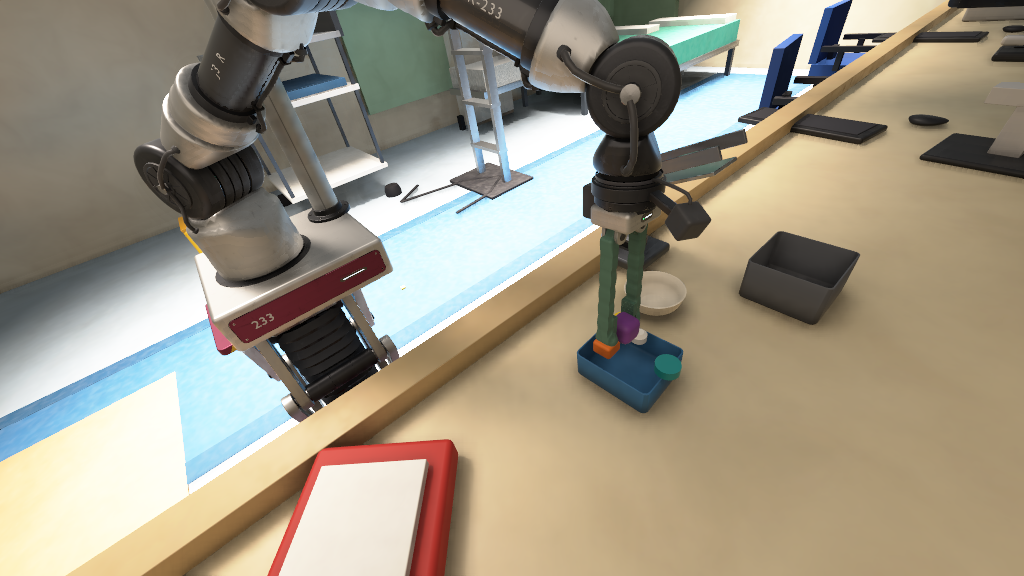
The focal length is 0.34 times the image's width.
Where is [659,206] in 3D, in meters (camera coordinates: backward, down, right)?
(-0.335, -0.073, 0.131)

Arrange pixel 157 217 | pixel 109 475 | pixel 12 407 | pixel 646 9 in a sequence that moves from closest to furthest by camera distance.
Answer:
pixel 109 475
pixel 12 407
pixel 157 217
pixel 646 9

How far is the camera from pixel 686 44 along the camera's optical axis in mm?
4340

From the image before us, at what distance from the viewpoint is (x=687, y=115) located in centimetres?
424.0

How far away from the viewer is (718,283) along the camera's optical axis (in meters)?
0.821

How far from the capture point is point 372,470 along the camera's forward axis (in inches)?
21.14

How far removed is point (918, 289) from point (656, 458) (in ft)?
2.125

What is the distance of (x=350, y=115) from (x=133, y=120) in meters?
1.938

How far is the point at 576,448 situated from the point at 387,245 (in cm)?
266.9

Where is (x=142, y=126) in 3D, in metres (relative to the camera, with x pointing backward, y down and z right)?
(-3.453, -1.482, -3.391)

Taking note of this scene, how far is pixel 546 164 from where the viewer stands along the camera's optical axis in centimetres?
374.4

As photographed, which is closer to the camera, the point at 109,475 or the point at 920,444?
the point at 920,444

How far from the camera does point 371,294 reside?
248.3cm

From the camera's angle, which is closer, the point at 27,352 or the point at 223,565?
the point at 223,565

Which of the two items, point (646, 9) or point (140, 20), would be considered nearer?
point (140, 20)

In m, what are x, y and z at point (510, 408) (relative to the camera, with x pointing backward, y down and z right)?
(-0.657, 0.210, -0.003)

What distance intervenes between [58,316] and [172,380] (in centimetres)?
173.7

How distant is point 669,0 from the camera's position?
223.07 inches

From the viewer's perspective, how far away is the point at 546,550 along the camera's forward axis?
0.487 meters

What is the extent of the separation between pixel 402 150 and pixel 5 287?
12.576ft

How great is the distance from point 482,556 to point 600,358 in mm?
369

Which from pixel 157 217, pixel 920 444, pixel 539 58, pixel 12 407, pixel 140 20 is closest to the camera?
pixel 539 58

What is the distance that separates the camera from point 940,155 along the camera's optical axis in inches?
41.79
